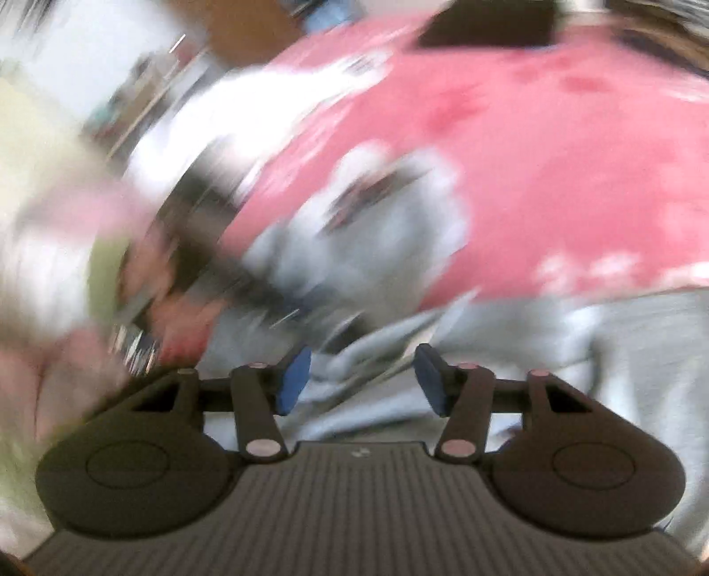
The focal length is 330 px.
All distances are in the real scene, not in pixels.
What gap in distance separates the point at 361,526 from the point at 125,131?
2237 millimetres

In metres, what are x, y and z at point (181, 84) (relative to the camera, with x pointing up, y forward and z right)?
(1.199, 1.556, -1.092)

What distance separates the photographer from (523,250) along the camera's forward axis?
28.8 cm

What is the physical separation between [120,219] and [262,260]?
1.286 feet

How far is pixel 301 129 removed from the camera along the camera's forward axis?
613 mm

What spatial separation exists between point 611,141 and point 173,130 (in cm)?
75.7

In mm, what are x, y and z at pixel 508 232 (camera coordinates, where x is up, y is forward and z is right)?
(47, 303, 146)

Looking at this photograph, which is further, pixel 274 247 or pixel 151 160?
pixel 151 160

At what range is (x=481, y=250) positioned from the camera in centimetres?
31.1

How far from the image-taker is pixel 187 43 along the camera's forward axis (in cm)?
149.5

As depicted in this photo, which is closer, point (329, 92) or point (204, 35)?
point (329, 92)

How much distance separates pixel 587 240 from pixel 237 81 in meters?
0.707

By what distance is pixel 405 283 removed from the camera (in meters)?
0.306

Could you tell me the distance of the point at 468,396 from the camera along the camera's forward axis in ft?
0.254

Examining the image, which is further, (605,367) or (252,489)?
(605,367)

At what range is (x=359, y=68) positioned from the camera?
64.0cm

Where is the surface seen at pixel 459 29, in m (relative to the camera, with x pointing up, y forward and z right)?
(0.501, 0.502, 0.198)

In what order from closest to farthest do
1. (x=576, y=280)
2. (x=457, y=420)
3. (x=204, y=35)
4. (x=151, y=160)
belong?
(x=457, y=420)
(x=576, y=280)
(x=151, y=160)
(x=204, y=35)

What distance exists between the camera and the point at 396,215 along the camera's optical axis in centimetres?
32.3

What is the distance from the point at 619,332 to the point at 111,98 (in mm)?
2613

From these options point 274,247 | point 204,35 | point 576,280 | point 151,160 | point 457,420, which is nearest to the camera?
point 457,420

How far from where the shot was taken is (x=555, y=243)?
0.899 ft

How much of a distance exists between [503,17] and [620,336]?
61.3cm
